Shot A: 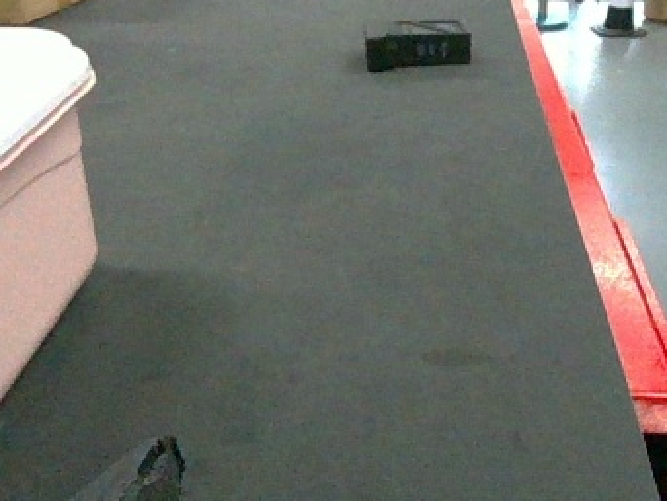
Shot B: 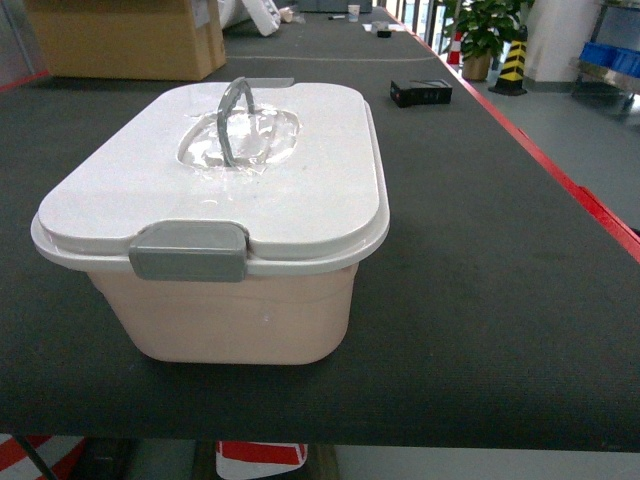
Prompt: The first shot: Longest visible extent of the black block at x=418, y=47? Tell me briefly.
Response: 13.5 cm.

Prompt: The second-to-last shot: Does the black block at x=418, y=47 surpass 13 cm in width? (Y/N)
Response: N

